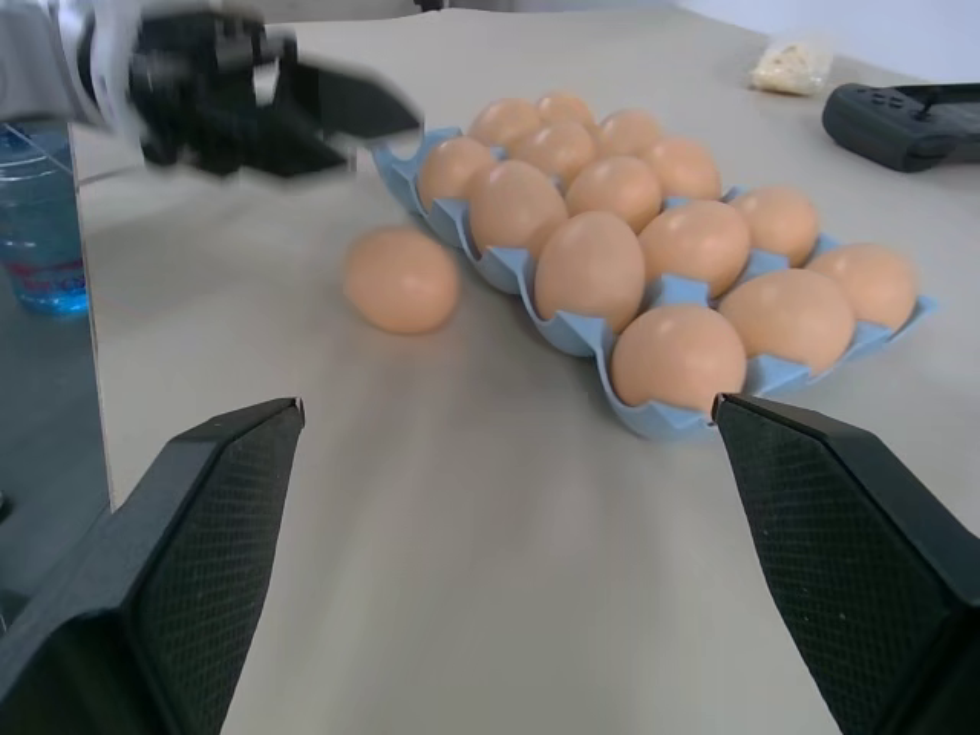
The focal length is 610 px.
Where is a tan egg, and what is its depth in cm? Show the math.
Location: (679, 356)
Opposite edges: (614, 350), (745, 363)
Size in the image = sqrt((745 - 614)^2 + (363 - 350)^2) = 132 px
Physical size ≈ 4.1 cm
Distance = focal length * physical size / size in the image = 610 * 4.1 / 132 = 18.9 cm
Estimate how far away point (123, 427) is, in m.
0.207
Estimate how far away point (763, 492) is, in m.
0.089
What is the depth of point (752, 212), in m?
0.251
